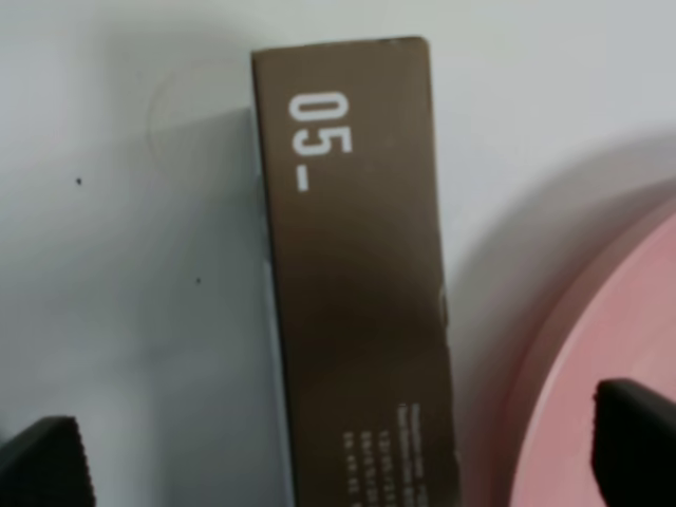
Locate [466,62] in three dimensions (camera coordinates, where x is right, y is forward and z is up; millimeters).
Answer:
(37, 197, 60)

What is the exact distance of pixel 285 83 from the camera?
11.5 cm

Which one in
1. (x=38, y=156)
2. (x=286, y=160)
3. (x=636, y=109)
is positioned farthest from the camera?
(x=636, y=109)

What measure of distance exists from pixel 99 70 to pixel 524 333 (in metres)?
0.147

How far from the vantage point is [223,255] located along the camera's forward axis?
182 mm

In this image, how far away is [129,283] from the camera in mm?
177

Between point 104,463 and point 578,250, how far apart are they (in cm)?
15.6

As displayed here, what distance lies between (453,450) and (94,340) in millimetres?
104

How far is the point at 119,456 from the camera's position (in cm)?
17.8

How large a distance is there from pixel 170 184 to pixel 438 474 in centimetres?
10.6

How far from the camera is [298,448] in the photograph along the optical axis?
0.390 ft

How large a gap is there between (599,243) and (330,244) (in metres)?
0.125

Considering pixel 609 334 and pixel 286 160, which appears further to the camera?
pixel 609 334

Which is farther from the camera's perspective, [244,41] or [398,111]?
[244,41]

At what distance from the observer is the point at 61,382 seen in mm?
174

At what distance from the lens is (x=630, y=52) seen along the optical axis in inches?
8.26

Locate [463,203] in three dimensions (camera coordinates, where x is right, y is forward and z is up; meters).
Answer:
(0.037, 0.199, 0.017)

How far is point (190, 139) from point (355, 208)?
3.13 inches

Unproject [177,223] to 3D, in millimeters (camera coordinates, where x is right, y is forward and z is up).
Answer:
(-46, 179, 10)

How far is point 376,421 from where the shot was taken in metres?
0.120

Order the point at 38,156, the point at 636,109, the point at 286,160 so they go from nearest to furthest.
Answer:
the point at 286,160 → the point at 38,156 → the point at 636,109

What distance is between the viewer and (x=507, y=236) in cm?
20.3
